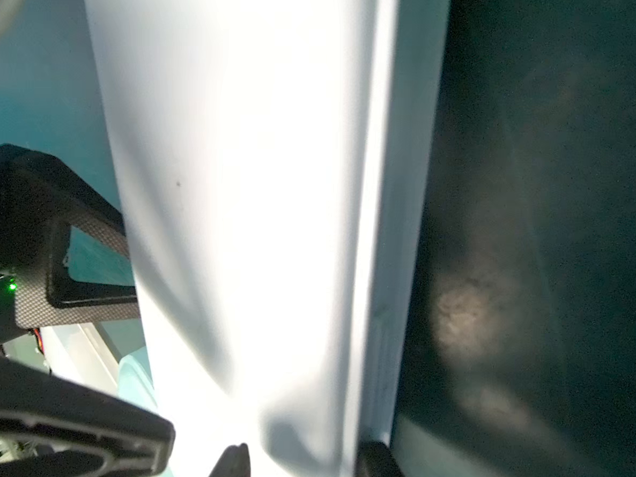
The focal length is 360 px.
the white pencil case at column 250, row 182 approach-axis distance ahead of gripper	0.010 metres.
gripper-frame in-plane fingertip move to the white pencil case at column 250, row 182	Left 0.009 metres and up 0.070 metres.
